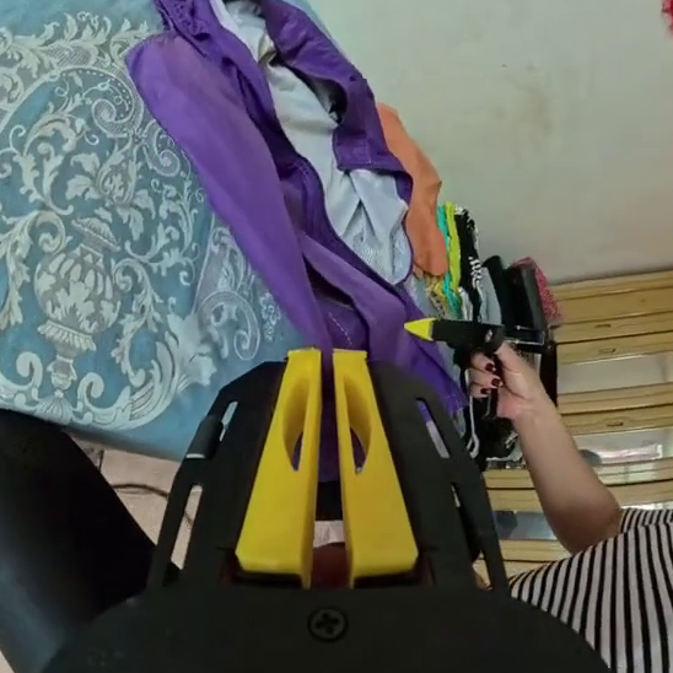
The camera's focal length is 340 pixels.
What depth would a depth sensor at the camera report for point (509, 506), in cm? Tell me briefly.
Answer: 148.1 cm.
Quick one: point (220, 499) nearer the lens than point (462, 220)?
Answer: Yes.
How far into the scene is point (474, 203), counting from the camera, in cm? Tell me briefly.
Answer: 129.2 cm from the camera.
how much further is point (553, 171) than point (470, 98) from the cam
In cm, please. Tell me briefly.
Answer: It's 19.8 cm deeper.
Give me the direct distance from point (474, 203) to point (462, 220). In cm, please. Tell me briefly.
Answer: roughly 30.7 cm
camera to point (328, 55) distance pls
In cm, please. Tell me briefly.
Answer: It's about 47.7 cm away.
